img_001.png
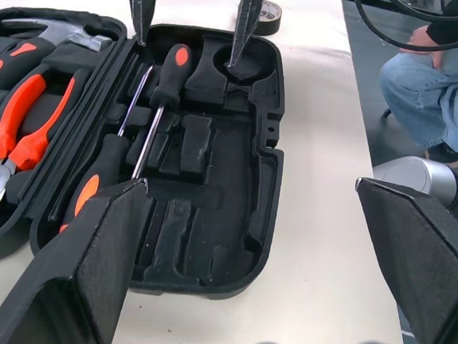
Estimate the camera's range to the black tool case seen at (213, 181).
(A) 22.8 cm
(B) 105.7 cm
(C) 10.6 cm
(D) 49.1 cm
A
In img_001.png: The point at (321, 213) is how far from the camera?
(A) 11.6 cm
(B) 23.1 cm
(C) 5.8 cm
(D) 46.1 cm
B
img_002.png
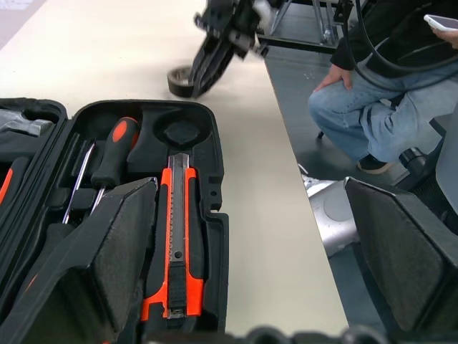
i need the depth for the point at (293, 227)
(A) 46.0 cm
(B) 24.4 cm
B
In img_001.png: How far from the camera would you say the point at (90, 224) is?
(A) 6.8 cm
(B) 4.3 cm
A
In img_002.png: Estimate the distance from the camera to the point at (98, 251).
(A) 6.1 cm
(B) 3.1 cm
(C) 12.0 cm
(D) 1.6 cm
A
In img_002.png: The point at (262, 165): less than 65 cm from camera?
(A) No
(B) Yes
B
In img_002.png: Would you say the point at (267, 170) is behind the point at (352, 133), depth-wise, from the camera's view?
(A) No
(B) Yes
A
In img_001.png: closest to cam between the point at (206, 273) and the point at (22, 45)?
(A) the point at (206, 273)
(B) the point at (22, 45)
A
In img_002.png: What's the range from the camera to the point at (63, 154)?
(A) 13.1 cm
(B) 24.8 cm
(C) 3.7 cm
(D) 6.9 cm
B
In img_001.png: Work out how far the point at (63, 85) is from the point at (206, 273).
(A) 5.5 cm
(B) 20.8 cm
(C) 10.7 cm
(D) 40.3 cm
B
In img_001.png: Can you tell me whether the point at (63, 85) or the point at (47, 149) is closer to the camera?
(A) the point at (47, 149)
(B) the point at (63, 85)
A
